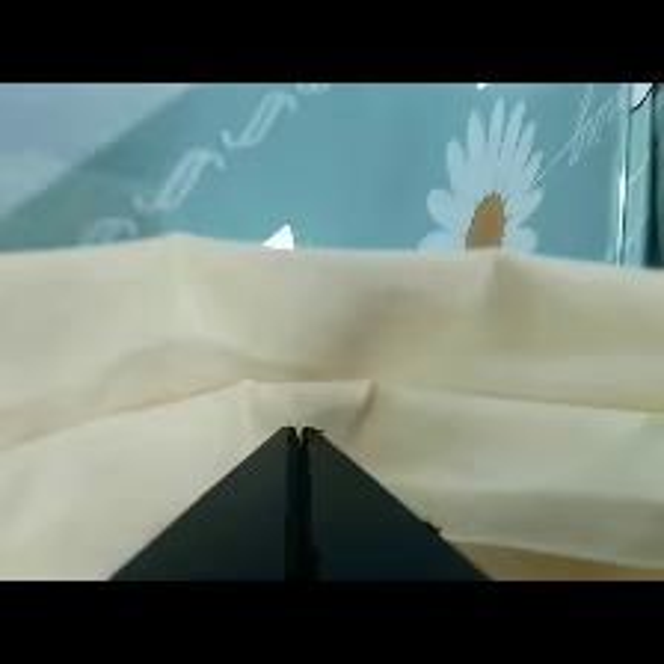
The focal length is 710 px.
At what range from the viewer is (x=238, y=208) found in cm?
21.2

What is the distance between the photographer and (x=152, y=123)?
0.182 m

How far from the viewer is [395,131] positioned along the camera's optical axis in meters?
0.261

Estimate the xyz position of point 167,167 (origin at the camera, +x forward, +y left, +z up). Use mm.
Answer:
(190, 38, 47)

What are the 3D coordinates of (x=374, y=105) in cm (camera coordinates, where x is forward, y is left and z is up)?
(24.8, -2.3, 8.3)

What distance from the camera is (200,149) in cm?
19.6

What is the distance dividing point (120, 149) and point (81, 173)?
0.012m

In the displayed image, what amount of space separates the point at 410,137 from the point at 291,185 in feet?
0.221

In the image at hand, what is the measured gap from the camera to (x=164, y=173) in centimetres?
18.9

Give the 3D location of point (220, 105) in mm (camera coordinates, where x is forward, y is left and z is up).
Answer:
(197, 25, 66)

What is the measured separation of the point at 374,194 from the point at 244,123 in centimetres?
7.1

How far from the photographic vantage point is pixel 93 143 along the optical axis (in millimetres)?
172

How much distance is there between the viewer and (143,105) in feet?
0.588

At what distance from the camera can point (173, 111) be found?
0.611ft

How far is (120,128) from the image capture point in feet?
0.577
